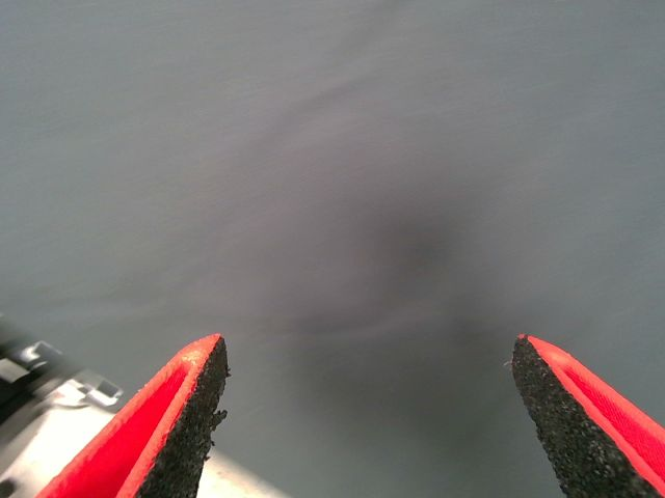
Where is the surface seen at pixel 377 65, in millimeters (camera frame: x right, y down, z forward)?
(15, -68, 142)

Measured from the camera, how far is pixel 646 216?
0.505 feet

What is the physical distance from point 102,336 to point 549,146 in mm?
203

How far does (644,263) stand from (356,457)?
15.3cm

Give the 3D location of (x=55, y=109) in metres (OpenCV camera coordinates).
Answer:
(-0.106, -0.056, 0.151)

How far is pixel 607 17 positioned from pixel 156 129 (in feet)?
0.54

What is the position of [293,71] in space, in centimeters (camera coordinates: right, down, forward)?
(-1.5, -6.7, 14.3)

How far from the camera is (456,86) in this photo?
14.3 cm

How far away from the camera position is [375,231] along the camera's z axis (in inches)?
6.32

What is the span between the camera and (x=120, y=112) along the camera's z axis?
0.493 feet

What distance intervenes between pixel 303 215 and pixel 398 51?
0.225 feet

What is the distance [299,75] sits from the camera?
5.66 inches

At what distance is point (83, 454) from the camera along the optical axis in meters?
0.06

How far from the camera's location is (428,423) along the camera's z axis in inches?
7.35

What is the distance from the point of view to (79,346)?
0.18m

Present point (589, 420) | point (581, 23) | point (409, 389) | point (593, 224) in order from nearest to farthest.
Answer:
point (589, 420) → point (581, 23) → point (593, 224) → point (409, 389)

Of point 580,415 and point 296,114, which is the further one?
point 296,114

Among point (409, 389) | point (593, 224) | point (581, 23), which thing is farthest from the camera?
point (409, 389)

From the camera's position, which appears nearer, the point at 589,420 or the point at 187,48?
the point at 589,420

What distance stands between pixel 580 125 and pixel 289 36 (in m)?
0.11

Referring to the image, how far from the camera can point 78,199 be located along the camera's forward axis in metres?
0.16

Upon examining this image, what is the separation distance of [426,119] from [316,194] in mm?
50

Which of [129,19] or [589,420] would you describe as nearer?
[589,420]
